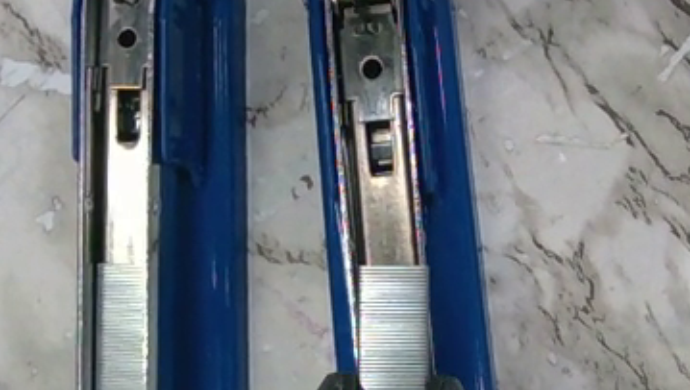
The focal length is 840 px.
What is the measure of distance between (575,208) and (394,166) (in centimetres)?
4.6

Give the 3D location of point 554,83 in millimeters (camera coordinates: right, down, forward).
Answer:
(47, -25, 186)

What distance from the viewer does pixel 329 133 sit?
0.172 metres

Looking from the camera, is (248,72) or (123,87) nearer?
(123,87)

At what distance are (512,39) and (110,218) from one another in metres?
0.095

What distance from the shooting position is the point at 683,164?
0.589ft

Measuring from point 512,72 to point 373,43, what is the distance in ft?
0.122

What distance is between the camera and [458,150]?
0.184 meters

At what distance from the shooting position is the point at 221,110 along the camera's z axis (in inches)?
7.64

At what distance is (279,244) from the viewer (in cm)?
19.8

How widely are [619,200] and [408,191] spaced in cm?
5.1

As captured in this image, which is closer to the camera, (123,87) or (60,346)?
(123,87)

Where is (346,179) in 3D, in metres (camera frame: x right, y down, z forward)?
(0.001, -0.003, 0.169)

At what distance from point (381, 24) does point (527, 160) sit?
46 millimetres

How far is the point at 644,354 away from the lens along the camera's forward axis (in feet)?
0.589

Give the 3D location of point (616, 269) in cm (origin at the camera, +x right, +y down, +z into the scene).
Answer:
(6.1, 1.7, 18.2)

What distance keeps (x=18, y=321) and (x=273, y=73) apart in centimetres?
8.8

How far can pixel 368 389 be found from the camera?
0.149m

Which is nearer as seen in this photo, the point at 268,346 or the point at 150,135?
the point at 150,135

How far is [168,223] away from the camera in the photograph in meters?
0.181

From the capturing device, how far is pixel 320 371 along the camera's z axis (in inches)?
7.68
